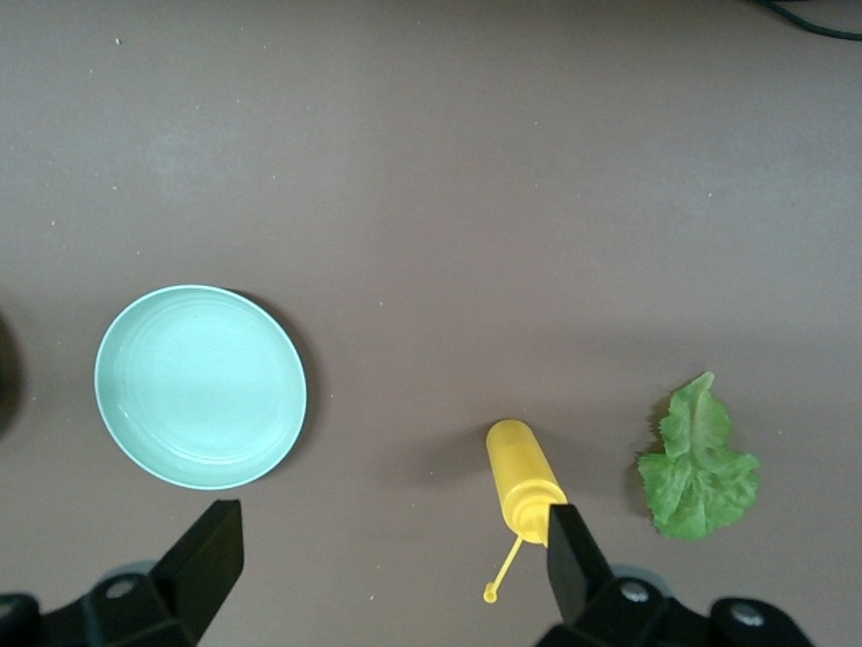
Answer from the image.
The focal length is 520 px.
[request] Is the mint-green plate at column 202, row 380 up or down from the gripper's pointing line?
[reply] down
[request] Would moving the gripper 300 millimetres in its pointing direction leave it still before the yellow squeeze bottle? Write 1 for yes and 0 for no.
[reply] 0
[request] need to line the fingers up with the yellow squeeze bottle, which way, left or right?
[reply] right
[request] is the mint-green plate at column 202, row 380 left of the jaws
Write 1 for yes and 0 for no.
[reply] 1
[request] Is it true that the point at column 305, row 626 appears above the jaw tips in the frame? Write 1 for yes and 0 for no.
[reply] 0
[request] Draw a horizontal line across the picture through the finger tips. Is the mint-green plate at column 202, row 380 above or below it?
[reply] above
